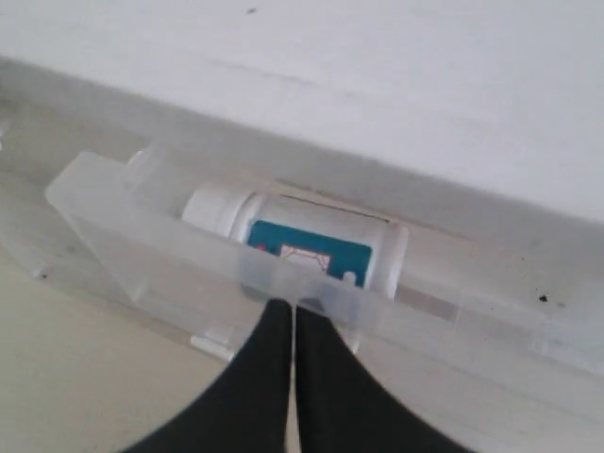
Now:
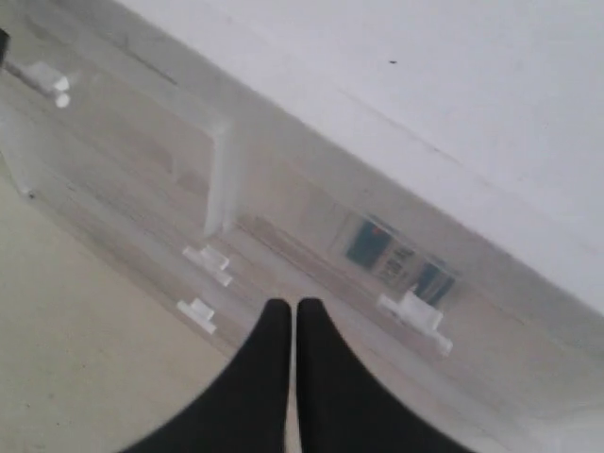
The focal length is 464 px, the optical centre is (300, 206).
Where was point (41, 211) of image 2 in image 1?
[55, 288]
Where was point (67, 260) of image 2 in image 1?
[87, 327]
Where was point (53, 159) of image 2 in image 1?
[35, 233]
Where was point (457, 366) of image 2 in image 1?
[457, 317]
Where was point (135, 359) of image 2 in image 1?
[170, 405]
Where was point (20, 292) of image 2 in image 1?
[49, 369]
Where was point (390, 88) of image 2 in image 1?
[248, 36]
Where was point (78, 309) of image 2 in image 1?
[106, 371]
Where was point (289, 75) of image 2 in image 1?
[132, 57]
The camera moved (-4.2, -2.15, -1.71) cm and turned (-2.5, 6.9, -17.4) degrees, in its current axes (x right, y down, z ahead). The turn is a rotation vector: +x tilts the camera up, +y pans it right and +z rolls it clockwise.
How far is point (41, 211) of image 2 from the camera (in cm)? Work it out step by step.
In image 1: (55, 288)
Lens distortion: small
Without the rotation = (55, 288) rotated by (2.5, -6.9, 17.4) degrees = (-32, 182)
Parallax in x = -32 − 41 = -73 px
Pixels from centre = -32 − 300 = -332 px
Depth = (focal length × move right − pixels from centre × move ahead) ÷ parallax = (464 × (-4.2) − (-332) × (-1.71)) ÷ (-73) = (-1948.8 − 567.72) ÷ (-73) = -2516.52 ÷ (-73) = 34.5 cm
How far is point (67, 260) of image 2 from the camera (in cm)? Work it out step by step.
In image 1: (87, 327)
Lens distortion: small
Without the rotation = (87, 327) rotated by (2.5, -6.9, 17.4) degrees = (-8, 232)
Parallax in x = -8 − 67 = -75 px
Pixels from centre = -8 − 300 = -308 px
Depth = (focal length × move right − pixels from centre × move ahead) ÷ parallax = (464 × (-4.2) − (-308) × (-1.71)) ÷ (-75) = (-1948.8 − 526.68) ÷ (-75) = -2475.48 ÷ (-75) = 33.0 cm
